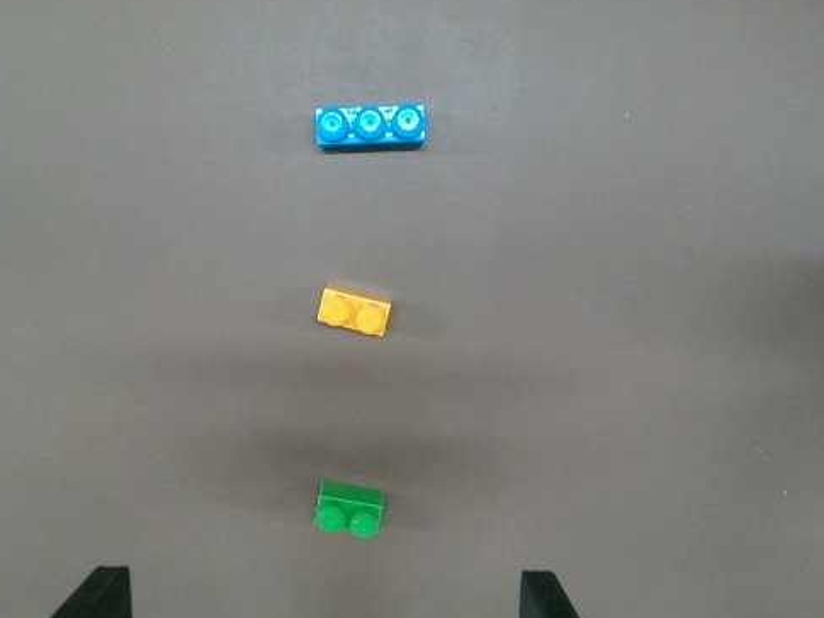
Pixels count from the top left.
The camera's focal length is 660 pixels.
<question>The green brick seen at (352,506) needs to end up where the blue three-stud brick seen at (374,124) is; how far left/right, up/down and forward/back should it go by the camera's axes?</question>
<answer>right: 2.1 centimeters, up: 34.4 centimeters, back: 7.6 centimeters</answer>
<question>Is the green brick seen at (352,506) wider than 9 centimeters in width? True or false?</question>
<answer>false</answer>
<question>With fingers that open to 7.2 centimeters, is the blue three-stud brick seen at (374,124) too wide for the gripper to close around it? True or false?</question>
<answer>false</answer>
